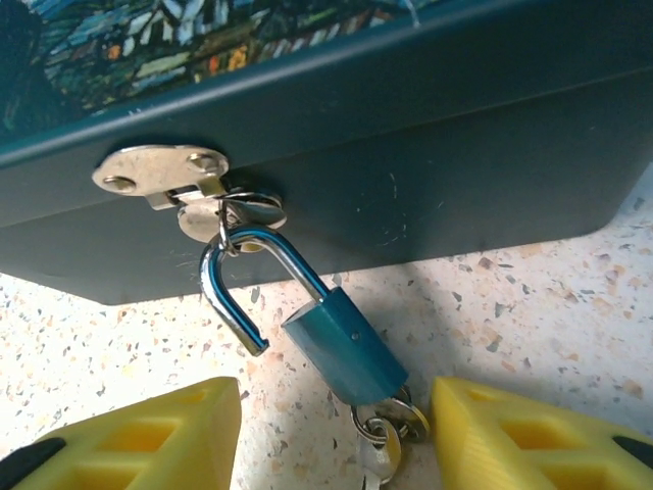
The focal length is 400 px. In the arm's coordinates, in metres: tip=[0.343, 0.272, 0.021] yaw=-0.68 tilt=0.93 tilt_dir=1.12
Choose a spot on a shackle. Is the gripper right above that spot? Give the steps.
Shackle: pixel (263, 237)
Where the gripper would land: (333, 397)
Error right in the picture ≈ -0.006 m
Error up in the picture ≈ 0.028 m
Picture right, in the arm's axes = (cos(yaw), sin(yaw)) = (cos(-0.68), sin(-0.68)) = (0.778, -0.629)
Picture up, in the arm's axes = (-sin(yaw), cos(yaw)) = (0.629, 0.778)
Move = error right × picture right + error up × picture up = -0.006 × (0.778, -0.629) + 0.028 × (0.629, 0.778) = (0.013, 0.026) m
Target = tip + move = (0.343, 0.272) + (0.013, 0.026) = (0.356, 0.298) m
Length of the move = √(0.013² + 0.026²) = 0.029 m
Lined up (within 0.02 m)? 0.029 ≥ 0.02, so no
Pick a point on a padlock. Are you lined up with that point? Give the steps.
Padlock: pixel (330, 331)
Where the gripper would land: (333, 397)
Error right in the picture ≈ 0.004 m
Error up in the picture ≈ 0.011 m
Picture right, in the arm's axes = (cos(yaw), sin(yaw)) = (cos(-0.68), sin(-0.68)) = (0.778, -0.629)
Picture up, in the arm's axes = (-sin(yaw), cos(yaw)) = (0.629, 0.778)
Move = error right × picture right + error up × picture up = 0.004 × (0.778, -0.629) + 0.011 × (0.629, 0.778) = (0.010, 0.006) m
Target = tip + move = (0.343, 0.272) + (0.010, 0.006) = (0.353, 0.278) m
Length of the move = √(0.010² + 0.006²) = 0.012 m
Lined up (within 0.02 m)? 0.012 < 0.02, so yes
